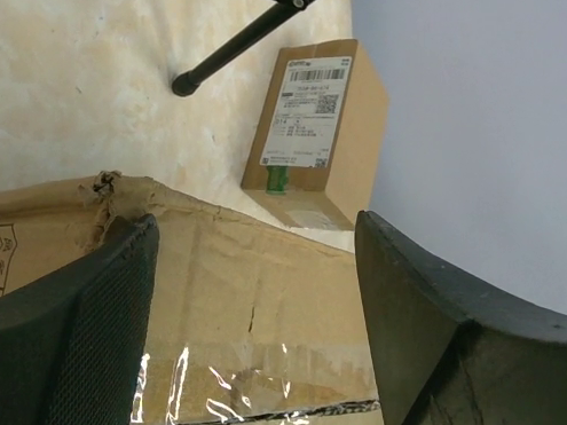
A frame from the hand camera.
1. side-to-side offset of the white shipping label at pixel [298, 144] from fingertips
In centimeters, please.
Should be 4.0 centimeters right.
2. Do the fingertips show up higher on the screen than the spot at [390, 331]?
Yes.
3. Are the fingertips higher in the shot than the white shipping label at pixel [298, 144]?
No.
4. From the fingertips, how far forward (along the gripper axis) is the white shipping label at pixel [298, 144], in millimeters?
Roughly 254 millimeters ahead of the tips.
